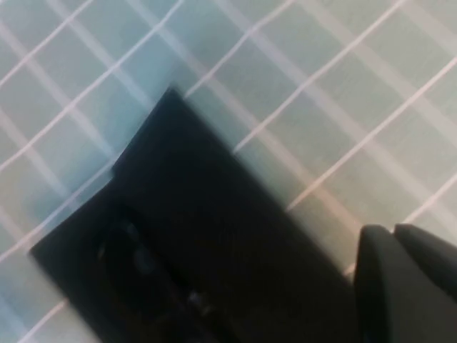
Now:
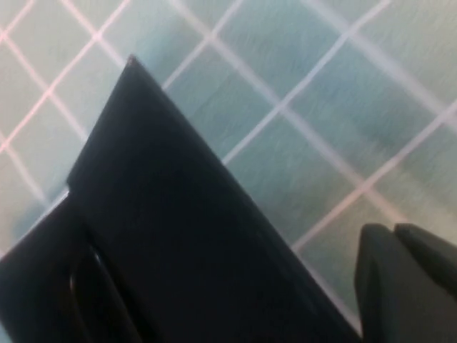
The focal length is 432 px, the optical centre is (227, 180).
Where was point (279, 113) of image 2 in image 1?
[255, 131]
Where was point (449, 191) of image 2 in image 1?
[372, 190]
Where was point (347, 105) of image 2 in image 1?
[305, 128]
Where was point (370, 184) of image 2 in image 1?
[320, 184]
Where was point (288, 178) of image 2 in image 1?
[262, 179]
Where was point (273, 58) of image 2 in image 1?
[251, 91]
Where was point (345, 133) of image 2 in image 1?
[303, 148]
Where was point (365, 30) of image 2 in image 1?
[317, 76]
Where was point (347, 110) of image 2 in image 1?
[305, 131]
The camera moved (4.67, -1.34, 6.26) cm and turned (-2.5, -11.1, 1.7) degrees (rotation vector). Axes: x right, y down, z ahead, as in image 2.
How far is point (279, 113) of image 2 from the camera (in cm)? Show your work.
In image 1: (255, 131)
Lens distortion: small
With the camera's turn undone = (255, 131) rotated by (2.5, 11.1, -1.7) degrees = (340, 108)
Disparity in x = 340 - 279 = 61 px
Pixels from centre = 340 - 227 = 113 px
Depth = (focal length * move right - pixels from centre * move ahead) / disparity = (432 * 4.67 - 113 * 6.26) / 61 = (2017.44 - 707.38) / 61 = 1310.06 / 61 = 21.5 cm
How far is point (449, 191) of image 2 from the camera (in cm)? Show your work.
In image 1: (372, 190)
Lens distortion: small
With the camera's turn undone = (372, 190) rotated by (2.5, 11.1, -1.7) degrees = (473, 165)
Disparity in y = 165 - 191 = -26 px
Pixels from centre = 165 - 180 = -15 px
Depth = (focal length * move down - pixels from centre * move ahead) / disparity = (432 * (-1.34) - (-15) * 6.26) / (-26) = (-578.88 - (-93.9)) / (-26) = -484.98 / (-26) = 18.7 cm
